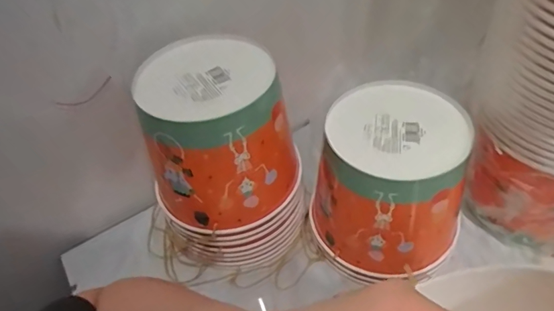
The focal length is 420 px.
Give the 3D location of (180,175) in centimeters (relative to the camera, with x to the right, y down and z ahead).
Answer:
(-8.7, 1.8, 37.9)

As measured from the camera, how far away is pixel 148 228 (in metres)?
0.528

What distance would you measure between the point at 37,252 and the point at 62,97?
219 mm

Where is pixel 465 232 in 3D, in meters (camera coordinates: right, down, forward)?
(0.214, 0.087, 0.479)

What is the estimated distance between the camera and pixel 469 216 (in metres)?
0.474

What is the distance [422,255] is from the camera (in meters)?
0.404

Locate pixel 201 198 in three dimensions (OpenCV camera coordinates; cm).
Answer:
(-7.0, 4.0, 39.3)

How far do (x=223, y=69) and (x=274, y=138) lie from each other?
3.16 inches

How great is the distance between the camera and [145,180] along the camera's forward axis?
1.768 ft

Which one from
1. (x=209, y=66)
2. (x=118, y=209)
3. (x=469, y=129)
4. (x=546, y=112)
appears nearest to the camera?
(x=546, y=112)

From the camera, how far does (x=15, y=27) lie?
31.9cm

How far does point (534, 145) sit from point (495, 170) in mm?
50

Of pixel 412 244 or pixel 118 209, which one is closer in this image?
pixel 412 244

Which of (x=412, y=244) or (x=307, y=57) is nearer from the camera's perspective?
(x=412, y=244)

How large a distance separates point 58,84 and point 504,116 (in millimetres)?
411

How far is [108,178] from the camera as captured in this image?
522 millimetres

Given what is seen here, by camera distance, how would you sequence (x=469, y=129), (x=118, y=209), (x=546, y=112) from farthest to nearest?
(x=118, y=209) → (x=469, y=129) → (x=546, y=112)

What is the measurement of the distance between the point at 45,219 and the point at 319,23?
0.411 meters

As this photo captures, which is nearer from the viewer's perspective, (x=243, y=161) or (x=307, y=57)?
(x=243, y=161)

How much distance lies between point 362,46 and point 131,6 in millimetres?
312

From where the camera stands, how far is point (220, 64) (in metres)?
0.399

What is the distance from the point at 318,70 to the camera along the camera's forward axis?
1.903 feet

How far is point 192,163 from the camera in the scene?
0.365 metres
